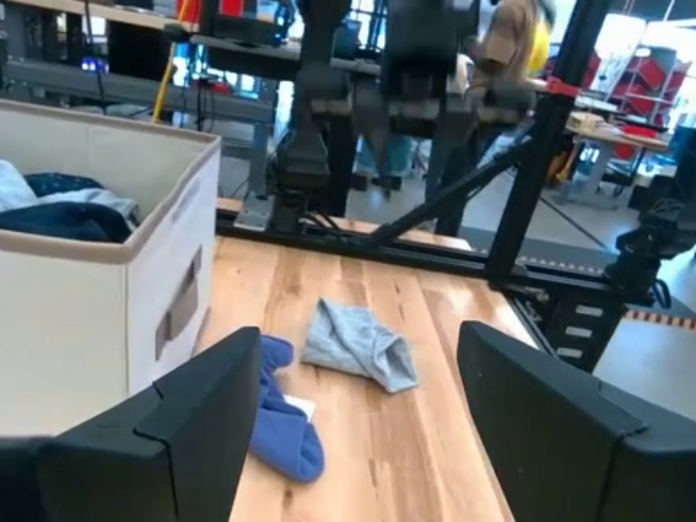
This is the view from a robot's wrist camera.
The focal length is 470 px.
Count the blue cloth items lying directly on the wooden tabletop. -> One
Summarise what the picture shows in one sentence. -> A gripper's dark jaws frame a wooden table with a blue cloth item and a grey one on it, next to a pale fabric bin holding more cloth, with a busy workshop behind.
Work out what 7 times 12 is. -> 7 times 12 is 84.
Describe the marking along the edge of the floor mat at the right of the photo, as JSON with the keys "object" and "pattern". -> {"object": "floor mat edge", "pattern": "striped"}
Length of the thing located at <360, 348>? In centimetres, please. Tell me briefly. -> I make the thing located at <360, 348> about 12.6 cm.
